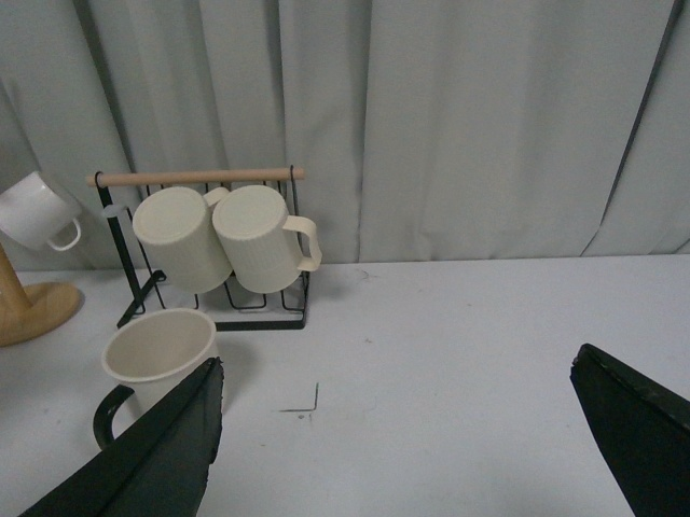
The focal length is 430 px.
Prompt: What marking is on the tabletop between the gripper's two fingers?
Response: A small dark L-shaped corner mark

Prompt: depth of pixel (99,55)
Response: 48.0 cm

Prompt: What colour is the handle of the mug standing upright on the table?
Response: The handle of the upright mug is black.

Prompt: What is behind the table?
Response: A light grey curtain hangs behind the table.

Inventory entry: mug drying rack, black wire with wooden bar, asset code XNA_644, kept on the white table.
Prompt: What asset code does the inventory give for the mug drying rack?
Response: The asset code for the mug drying rack is XNA_644.

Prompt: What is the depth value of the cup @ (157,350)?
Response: 41.7 cm

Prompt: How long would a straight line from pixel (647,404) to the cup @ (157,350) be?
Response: 41.9 cm

